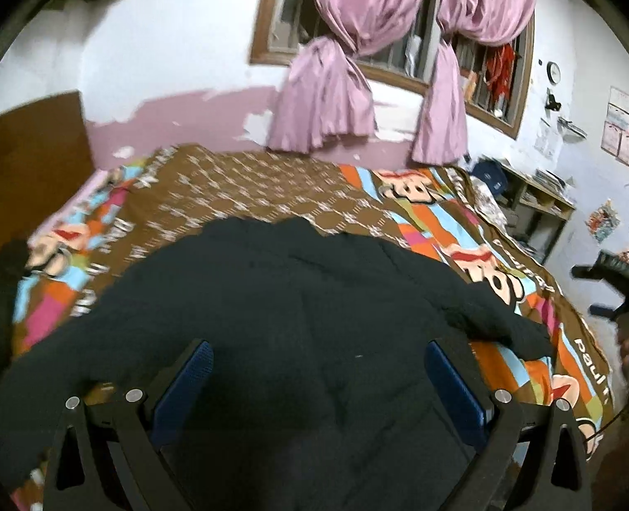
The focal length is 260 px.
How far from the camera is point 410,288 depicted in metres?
0.382

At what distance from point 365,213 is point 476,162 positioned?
1209mm

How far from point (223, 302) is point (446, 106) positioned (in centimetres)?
134.7

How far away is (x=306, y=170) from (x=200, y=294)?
0.745 meters

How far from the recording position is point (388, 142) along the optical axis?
3.850 feet

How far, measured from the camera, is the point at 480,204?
1051mm

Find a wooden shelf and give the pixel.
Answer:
(538, 206)

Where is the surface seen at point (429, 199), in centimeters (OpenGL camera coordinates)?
(48.4, 24.1, -97.7)

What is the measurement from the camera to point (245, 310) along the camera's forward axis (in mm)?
301

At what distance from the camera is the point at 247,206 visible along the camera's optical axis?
1.962 ft

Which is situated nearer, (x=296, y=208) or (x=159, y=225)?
(x=159, y=225)

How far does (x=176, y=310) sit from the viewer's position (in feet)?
0.860

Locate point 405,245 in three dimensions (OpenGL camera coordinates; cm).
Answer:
(20.2, 2.3, -54.2)

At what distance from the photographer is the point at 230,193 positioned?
630 mm

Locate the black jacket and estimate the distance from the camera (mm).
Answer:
(273, 304), 321 mm

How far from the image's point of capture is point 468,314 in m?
0.351

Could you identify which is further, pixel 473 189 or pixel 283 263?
pixel 473 189

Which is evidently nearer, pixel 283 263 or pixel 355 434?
pixel 355 434

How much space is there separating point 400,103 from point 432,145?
0.272 metres

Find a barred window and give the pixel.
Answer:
[480,69]
